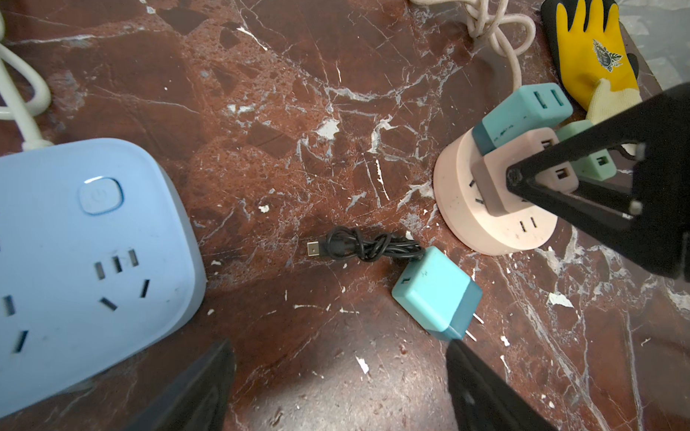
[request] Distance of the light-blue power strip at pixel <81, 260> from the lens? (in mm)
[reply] 105 mm
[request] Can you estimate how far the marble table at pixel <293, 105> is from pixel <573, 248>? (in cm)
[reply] 28.8 cm
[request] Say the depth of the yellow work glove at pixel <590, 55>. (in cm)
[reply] 29.8 cm
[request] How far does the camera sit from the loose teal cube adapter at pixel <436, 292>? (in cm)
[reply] 16.0 cm
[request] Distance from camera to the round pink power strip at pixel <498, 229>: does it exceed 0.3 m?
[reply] nope
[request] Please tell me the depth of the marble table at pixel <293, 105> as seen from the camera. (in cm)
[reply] 19.1 cm
